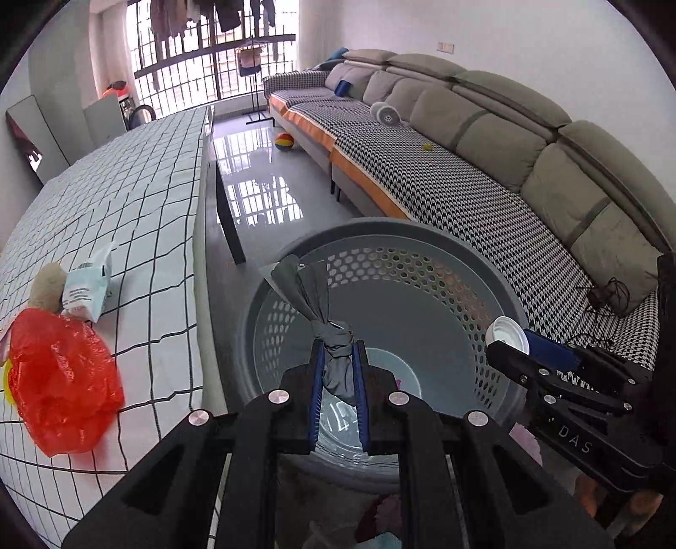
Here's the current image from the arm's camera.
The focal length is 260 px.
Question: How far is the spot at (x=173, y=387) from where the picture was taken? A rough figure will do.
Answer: I'd say 13 centimeters.

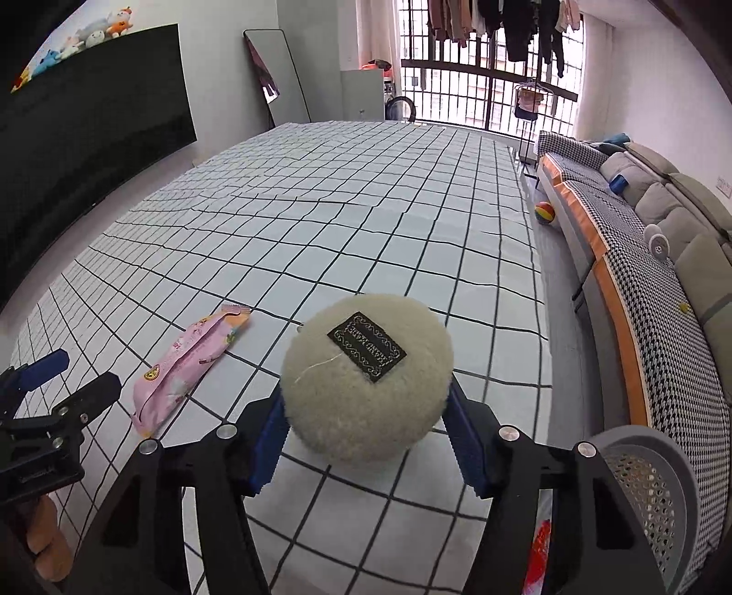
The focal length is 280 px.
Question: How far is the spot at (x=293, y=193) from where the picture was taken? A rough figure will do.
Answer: I'd say 39 centimeters.

